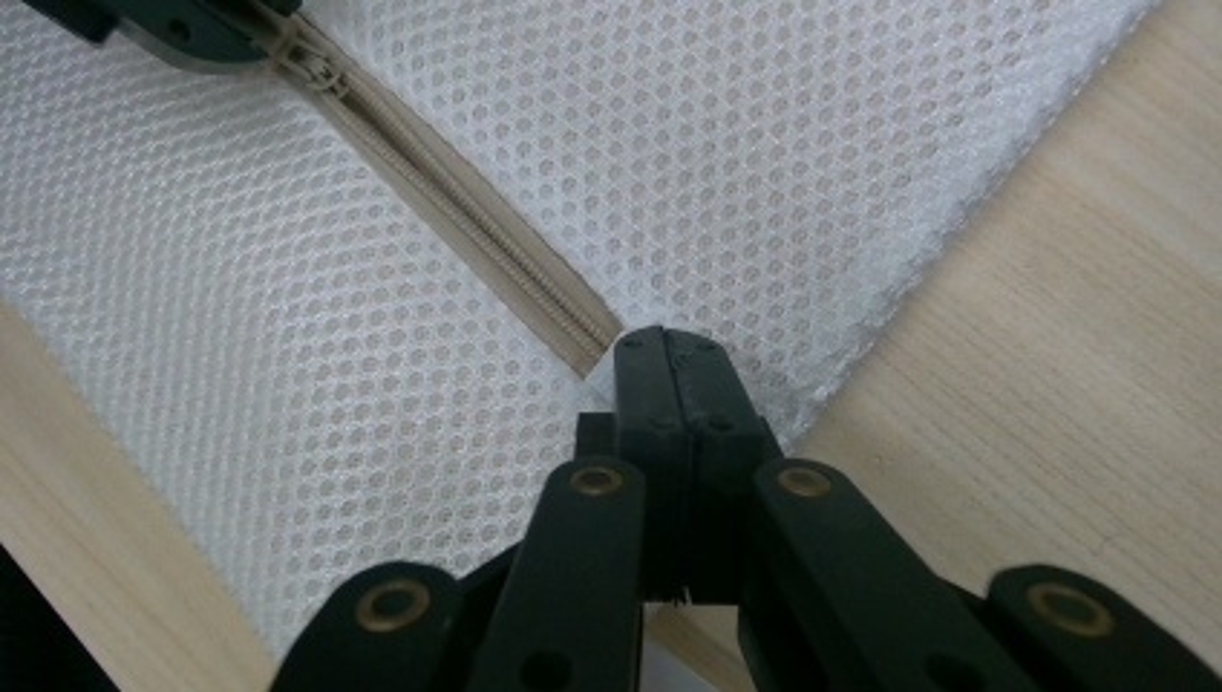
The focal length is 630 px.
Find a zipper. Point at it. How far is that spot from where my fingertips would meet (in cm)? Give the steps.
Where the fingertips would meet: at (659, 382), depth: about 11.2 cm
Zipper: at (546, 292), depth: about 11.4 cm
Forward = object depth - fingertip depth = 11.4 - 11.2 = 0.2 cm
Right of the fingertips: about -2.0 cm
Down from the fingertips: about -1.6 cm
Total distance = sqrt(forward^2 + right^2 + down^2) = sqrt(0.2^2 + (-2.0)^2 + (-1.6)^2) = 2.6 cm
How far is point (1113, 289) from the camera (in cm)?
10.2
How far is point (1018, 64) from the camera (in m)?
0.103
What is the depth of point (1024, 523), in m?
0.100
